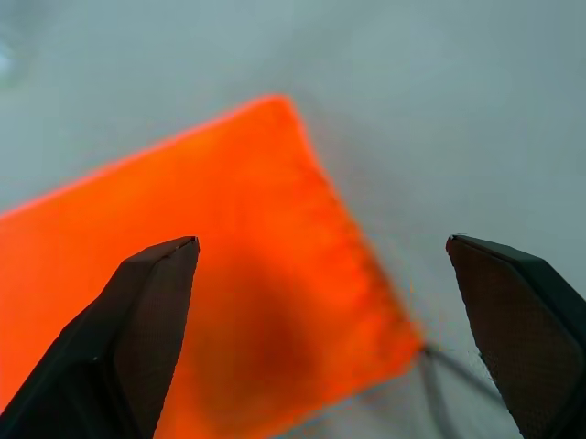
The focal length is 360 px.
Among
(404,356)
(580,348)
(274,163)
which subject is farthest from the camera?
(274,163)

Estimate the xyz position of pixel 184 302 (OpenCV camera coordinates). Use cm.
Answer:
(-2.7, 2.1, 9.1)

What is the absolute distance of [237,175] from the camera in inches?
6.59

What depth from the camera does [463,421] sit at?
0.388 ft

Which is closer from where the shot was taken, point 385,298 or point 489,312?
point 489,312

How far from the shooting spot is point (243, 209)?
6.27 inches

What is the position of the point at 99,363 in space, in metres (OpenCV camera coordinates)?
(-0.030, 0.022, 0.055)

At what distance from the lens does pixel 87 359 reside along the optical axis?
55mm

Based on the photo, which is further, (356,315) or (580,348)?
(356,315)

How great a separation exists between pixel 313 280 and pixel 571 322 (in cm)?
8.9

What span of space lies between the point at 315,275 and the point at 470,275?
62mm

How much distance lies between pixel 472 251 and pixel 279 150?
0.101 metres

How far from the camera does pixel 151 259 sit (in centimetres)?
7.7

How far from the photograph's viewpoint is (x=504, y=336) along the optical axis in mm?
75

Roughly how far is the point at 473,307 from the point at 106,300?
0.082 m

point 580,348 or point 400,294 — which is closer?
point 580,348

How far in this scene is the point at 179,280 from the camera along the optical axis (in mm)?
87

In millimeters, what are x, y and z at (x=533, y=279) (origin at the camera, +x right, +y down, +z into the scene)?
(46, 11, 68)

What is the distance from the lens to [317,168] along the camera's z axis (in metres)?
0.159

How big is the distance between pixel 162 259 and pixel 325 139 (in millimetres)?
106

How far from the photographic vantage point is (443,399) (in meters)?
0.121

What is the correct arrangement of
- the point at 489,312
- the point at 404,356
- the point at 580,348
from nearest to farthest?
1. the point at 580,348
2. the point at 489,312
3. the point at 404,356
